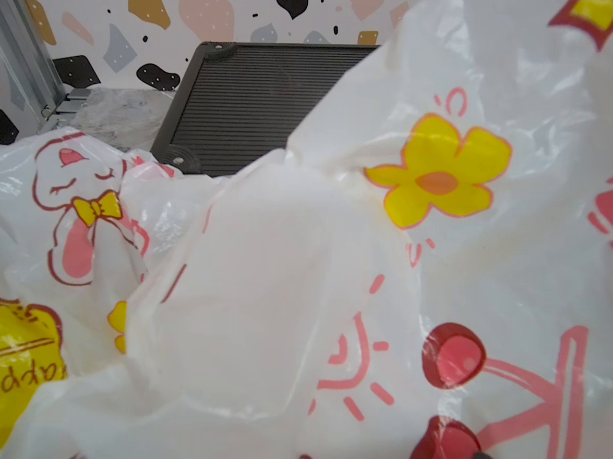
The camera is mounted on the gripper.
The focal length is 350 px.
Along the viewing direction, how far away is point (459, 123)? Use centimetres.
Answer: 11.6
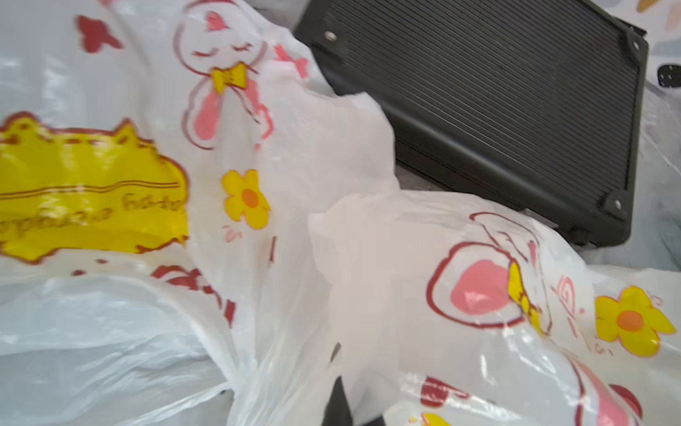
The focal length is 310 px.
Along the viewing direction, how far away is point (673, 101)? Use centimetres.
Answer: 36.7
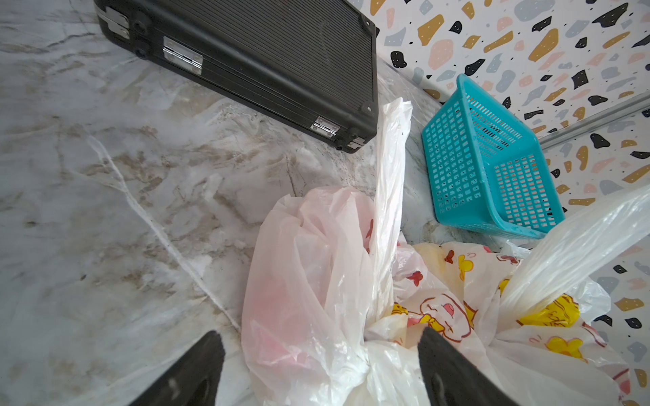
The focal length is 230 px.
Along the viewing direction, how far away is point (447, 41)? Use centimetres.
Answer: 46.0
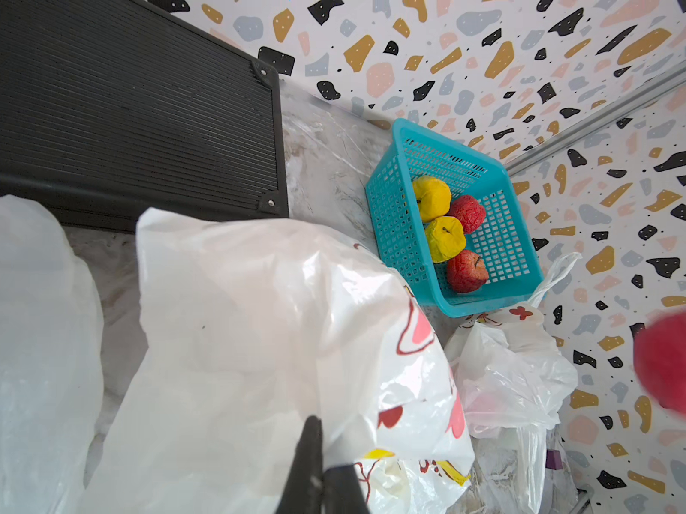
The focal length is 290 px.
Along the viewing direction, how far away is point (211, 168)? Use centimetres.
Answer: 25.6
